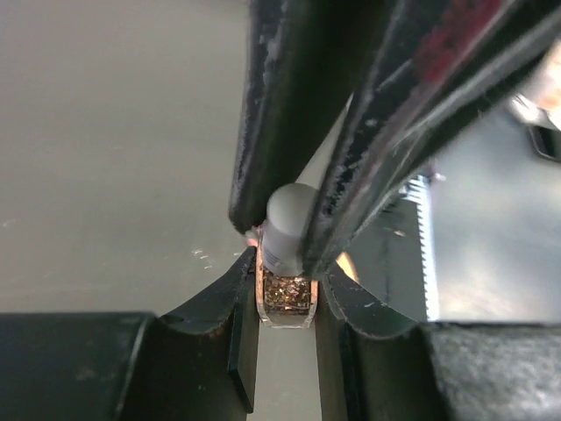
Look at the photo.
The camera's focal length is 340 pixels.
| depth to the spot at pixel 188,254 | 38.8 cm. |
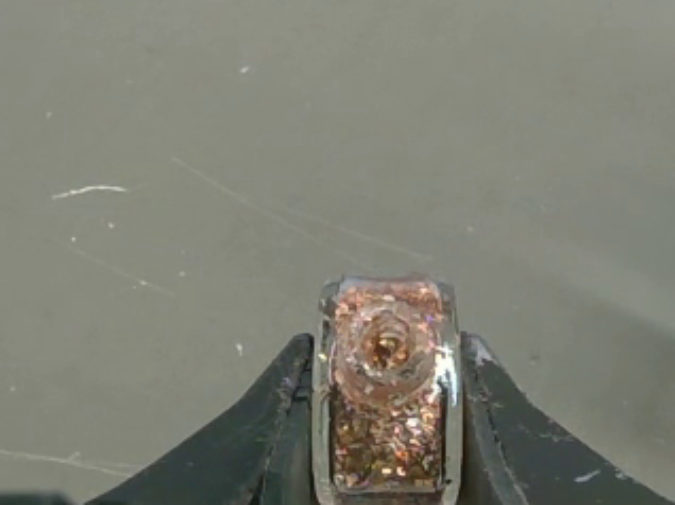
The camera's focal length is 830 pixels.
| depth to the spot at pixel 189,336 | 43.0 cm. |
